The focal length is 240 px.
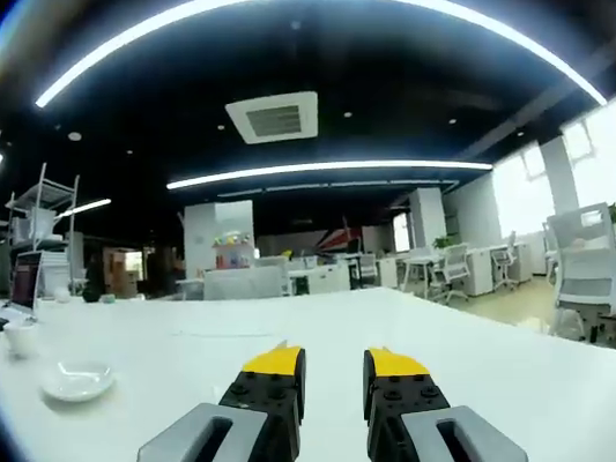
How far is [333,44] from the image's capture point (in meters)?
1.68

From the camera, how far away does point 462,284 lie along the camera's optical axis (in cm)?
338.7

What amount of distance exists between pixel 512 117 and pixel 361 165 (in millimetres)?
2785

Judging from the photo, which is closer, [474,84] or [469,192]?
[474,84]

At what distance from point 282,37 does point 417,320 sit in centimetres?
217.5

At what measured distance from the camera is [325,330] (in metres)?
0.53

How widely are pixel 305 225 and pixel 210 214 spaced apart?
2.32 m

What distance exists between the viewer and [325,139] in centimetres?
337.4

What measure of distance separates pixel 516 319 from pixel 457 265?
1.44 m

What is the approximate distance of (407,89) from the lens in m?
2.25

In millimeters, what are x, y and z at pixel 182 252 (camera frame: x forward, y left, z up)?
(5375, 3076, -499)

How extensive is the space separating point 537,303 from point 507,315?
2.027 feet

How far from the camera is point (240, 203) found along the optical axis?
175.47 inches

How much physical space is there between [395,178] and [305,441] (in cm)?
544.9

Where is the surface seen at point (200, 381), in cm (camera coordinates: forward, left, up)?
(28.9, 16.7, -22.2)

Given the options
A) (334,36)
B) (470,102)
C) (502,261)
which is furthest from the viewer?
(502,261)

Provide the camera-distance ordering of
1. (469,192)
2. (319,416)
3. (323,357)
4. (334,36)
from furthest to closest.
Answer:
(469,192)
(334,36)
(323,357)
(319,416)

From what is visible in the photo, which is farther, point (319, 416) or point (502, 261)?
point (502, 261)

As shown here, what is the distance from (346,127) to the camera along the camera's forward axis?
3.08 m

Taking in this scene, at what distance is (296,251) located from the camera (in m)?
5.24

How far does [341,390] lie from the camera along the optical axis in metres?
0.26

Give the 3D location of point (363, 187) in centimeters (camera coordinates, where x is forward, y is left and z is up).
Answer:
(538.2, -124.5, 98.8)

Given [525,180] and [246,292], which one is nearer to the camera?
[246,292]
